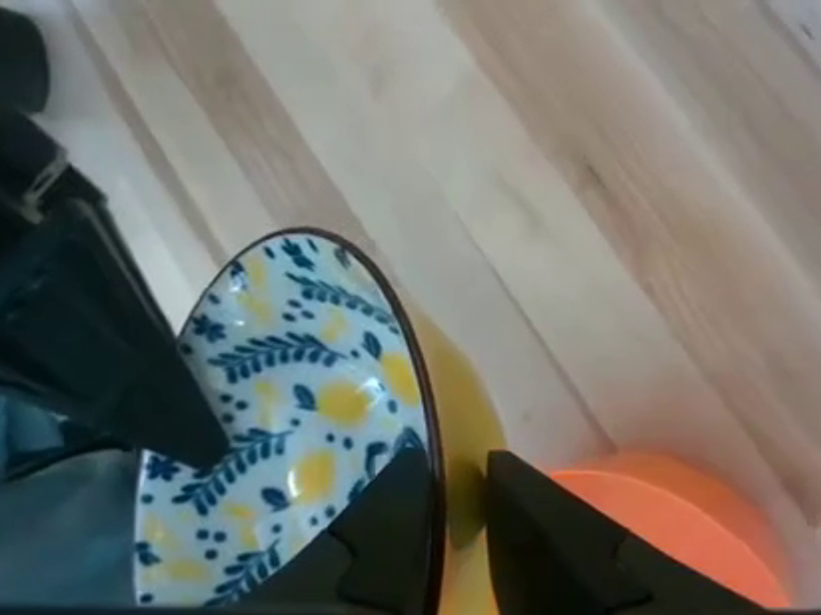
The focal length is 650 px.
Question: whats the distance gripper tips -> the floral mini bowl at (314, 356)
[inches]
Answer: 2.4 in

